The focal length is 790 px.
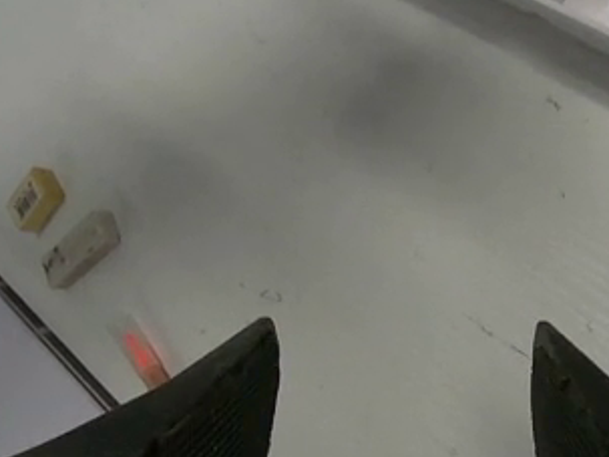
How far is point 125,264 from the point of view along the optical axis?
0.453 metres

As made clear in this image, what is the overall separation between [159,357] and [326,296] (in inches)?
4.50

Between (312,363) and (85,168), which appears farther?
(85,168)

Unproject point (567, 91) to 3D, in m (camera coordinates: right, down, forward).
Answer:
(0.102, -0.053, 0.296)

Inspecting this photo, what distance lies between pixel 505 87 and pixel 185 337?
8.27 inches

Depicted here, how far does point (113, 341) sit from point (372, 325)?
173 millimetres

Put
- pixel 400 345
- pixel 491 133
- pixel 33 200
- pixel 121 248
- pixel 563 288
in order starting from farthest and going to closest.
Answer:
pixel 33 200 > pixel 121 248 > pixel 400 345 > pixel 491 133 > pixel 563 288

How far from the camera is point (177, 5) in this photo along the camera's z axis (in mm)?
440

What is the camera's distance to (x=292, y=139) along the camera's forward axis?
383 mm

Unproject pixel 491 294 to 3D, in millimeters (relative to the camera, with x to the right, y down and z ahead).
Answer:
(75, 27, 311)

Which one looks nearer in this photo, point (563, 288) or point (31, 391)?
point (563, 288)

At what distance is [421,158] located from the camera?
33.7 cm

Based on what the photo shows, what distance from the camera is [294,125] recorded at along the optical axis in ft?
1.257

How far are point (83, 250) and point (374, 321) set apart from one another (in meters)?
0.191

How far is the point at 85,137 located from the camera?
0.482m

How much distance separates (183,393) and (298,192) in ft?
0.892

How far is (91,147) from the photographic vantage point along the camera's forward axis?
478 mm

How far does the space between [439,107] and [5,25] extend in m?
0.333

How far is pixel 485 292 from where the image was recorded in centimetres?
31.3

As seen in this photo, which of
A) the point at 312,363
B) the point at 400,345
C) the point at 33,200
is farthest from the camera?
the point at 33,200

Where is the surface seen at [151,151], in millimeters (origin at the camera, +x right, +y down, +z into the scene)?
(-80, -41, 445)

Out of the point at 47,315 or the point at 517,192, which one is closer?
the point at 517,192

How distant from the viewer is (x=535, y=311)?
29.8 cm
